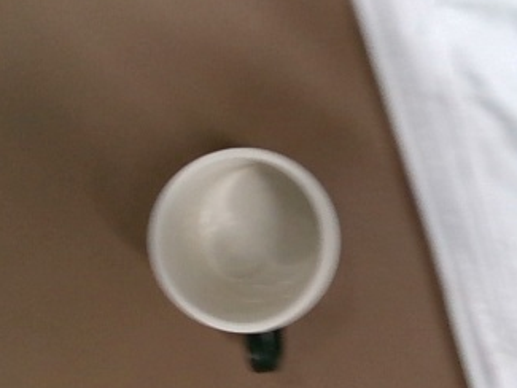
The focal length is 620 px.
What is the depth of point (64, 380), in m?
0.39
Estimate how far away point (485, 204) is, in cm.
39.3
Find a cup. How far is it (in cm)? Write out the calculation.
Location: (244, 239)
Endpoints: (169, 181), (317, 299)
Size in pixels = √((317 − 169)² + (299 − 181)²) = 189 px
Real size ≈ 10.9 cm
Distance from the camera = focal length × real size / size in pixels = 620 × 10.9 / 189 = 35.8 cm
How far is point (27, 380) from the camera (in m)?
0.39
